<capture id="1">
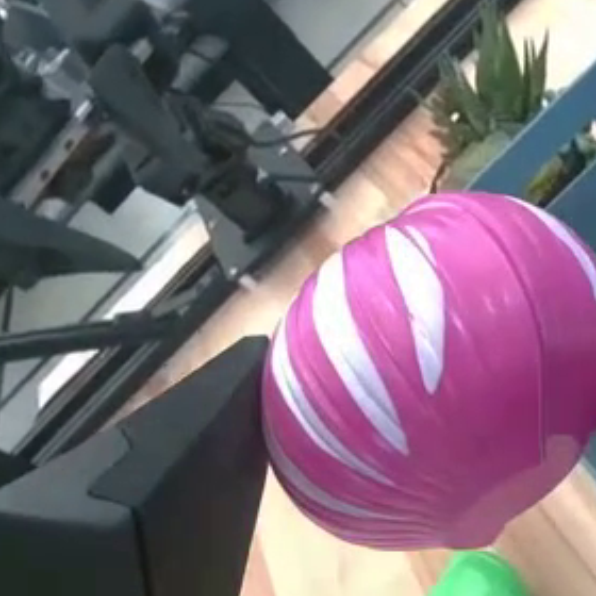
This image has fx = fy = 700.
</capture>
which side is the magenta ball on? Right.
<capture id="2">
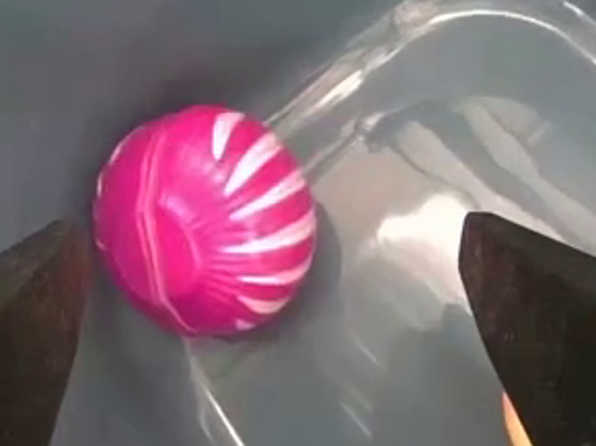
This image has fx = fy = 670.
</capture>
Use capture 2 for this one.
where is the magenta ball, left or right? Left.
